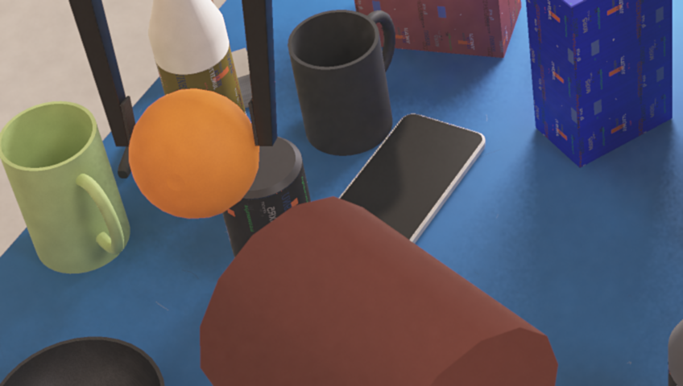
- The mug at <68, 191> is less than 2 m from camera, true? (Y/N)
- Y
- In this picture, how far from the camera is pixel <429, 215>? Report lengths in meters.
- 1.33 m
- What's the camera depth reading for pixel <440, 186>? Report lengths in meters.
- 1.35 m
